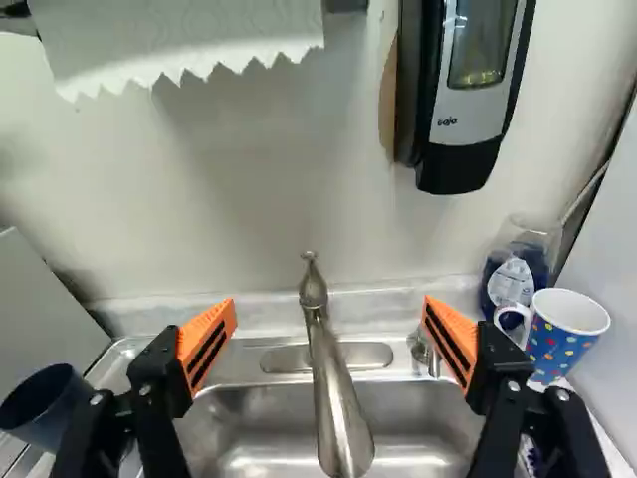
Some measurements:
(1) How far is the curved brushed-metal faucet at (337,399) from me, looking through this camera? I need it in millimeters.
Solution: Depth: 217 millimeters.
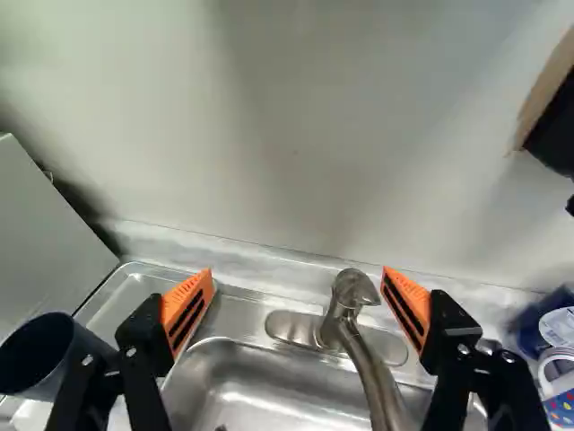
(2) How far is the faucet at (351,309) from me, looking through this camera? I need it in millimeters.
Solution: Depth: 286 millimeters.
